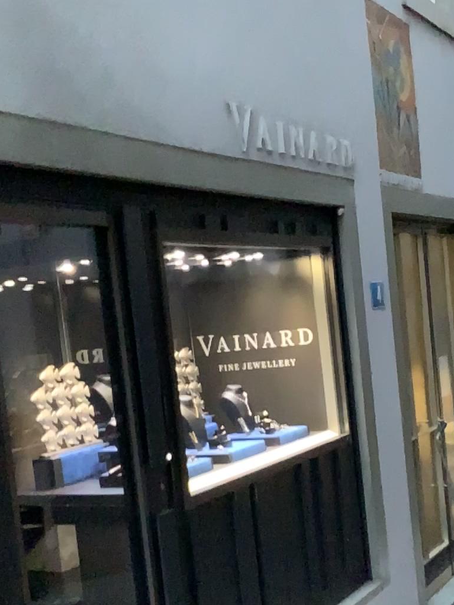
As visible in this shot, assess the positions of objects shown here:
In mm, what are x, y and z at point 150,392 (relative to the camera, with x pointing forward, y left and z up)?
(3690, 298, -353)

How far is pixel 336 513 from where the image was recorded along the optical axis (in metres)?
4.88

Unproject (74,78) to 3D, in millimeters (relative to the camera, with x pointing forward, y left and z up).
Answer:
(3332, 513, 755)

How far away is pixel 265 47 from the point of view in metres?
4.56

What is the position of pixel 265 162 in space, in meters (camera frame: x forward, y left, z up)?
(4.47, -0.18, 0.64)

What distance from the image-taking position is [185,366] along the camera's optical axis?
3809 millimetres

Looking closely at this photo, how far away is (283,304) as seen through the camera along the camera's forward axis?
4.58 metres

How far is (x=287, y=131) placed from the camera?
4670mm

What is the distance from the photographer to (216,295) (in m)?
4.11

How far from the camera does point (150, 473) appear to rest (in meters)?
3.65

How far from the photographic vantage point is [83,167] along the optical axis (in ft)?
11.1

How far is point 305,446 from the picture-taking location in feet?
14.7
